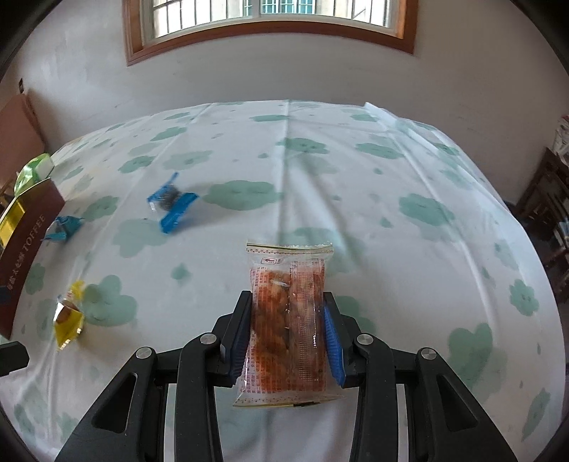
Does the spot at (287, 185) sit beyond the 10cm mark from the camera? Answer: Yep
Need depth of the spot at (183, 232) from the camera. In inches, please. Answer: About 6.5in
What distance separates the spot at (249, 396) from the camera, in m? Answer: About 0.087m
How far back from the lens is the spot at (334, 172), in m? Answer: About 0.222m
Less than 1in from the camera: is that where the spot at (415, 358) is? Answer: Nope
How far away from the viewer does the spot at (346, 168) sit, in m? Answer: About 0.229m
